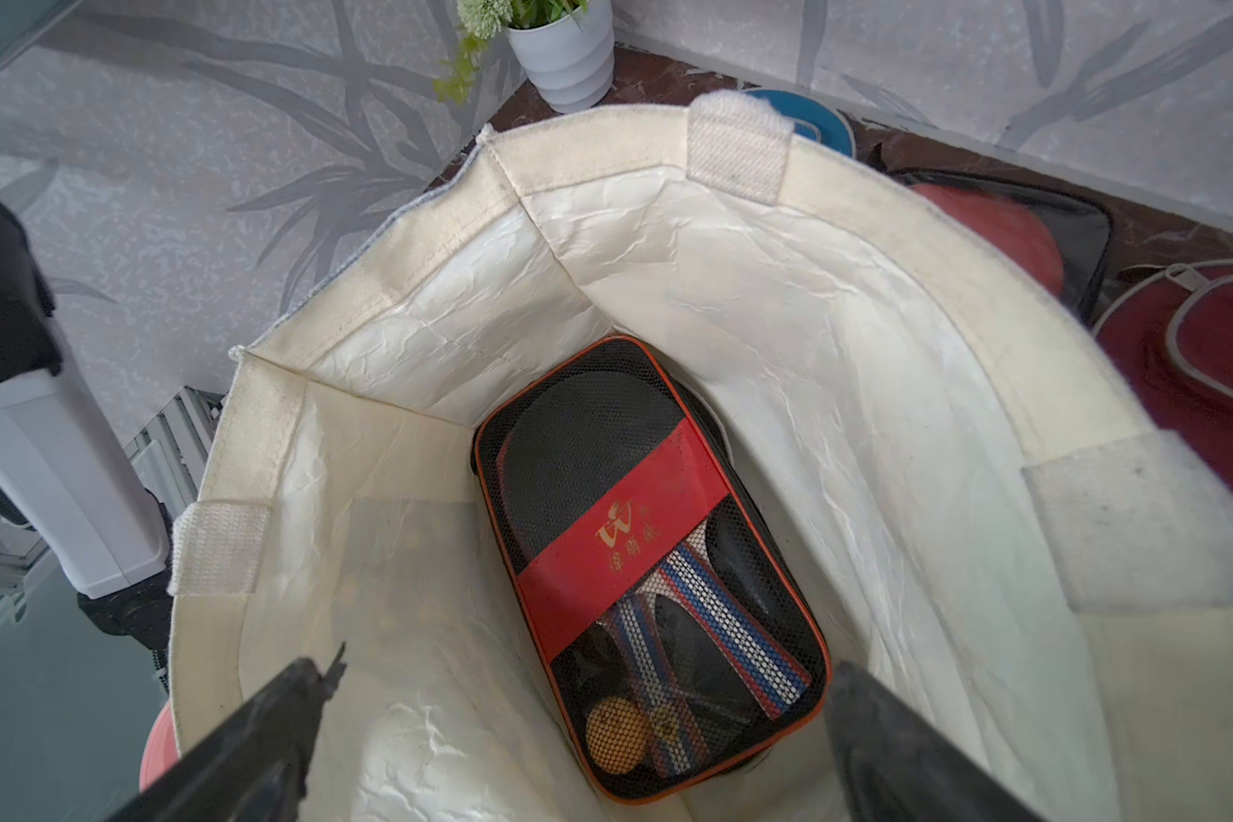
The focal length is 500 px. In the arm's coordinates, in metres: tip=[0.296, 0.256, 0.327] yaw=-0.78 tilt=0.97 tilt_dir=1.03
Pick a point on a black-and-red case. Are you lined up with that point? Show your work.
Black-and-red case: at (681, 647)
Where the gripper would land if it went straight down: (699, 674)
Gap right in the image ≈ -0.009 m
Gap up in the image ≈ 0.013 m
Image right, in the arm's axes = (cos(yaw), sin(yaw)) = (cos(-0.78), sin(-0.78)) = (0.711, -0.703)
Image up, in the arm's axes = (-sin(yaw), cos(yaw)) = (0.703, 0.711)
Move = gap right × image right + gap up × image up = -0.009 × (0.711, -0.703) + 0.013 × (0.703, 0.711) = (0.003, 0.016) m
New position = tip + move = (0.296, 0.256) + (0.003, 0.016) = (0.299, 0.272) m
Length of the move = √(0.003² + 0.016²) = 0.016 m
Lined up (within 0.02 m)? 0.016 < 0.02, so yes
